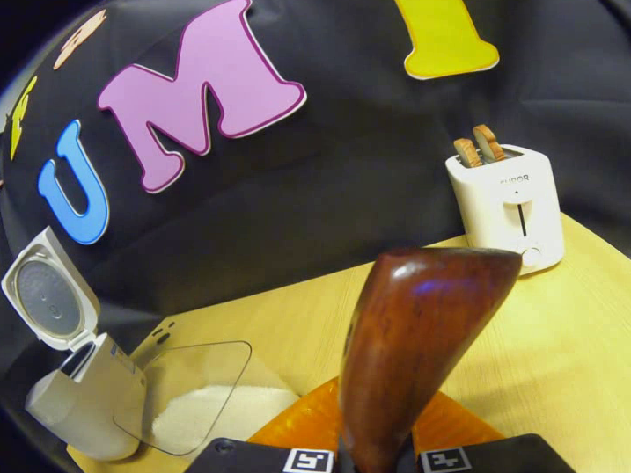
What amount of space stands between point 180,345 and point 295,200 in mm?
480

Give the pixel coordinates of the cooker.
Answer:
[82,396]

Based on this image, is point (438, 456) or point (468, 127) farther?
point (468, 127)

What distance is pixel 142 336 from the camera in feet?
2.517

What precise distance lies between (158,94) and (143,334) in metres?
0.813

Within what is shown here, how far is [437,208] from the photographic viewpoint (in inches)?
18.53

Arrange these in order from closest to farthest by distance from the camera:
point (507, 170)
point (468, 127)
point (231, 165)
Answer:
point (507, 170) < point (468, 127) < point (231, 165)

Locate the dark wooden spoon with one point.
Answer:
[416,316]

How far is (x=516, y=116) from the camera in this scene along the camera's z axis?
0.343 meters

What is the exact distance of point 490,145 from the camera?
1.029ft

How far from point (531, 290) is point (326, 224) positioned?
360 millimetres

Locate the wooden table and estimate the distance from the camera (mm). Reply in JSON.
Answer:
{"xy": [592, 352], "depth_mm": 134}

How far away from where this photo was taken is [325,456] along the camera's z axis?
5.8 cm

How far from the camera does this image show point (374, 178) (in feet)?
1.488

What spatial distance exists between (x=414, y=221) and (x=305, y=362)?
33.3 cm

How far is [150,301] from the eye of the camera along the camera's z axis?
2.382ft

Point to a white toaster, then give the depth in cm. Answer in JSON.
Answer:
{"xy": [509, 203], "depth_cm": 25.1}

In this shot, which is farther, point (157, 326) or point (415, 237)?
point (157, 326)

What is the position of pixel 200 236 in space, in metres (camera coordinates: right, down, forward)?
(-0.242, -0.004, 0.556)

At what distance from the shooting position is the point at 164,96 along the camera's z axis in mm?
381

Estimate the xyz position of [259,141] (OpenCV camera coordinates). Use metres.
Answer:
(-0.096, -0.175, 0.429)
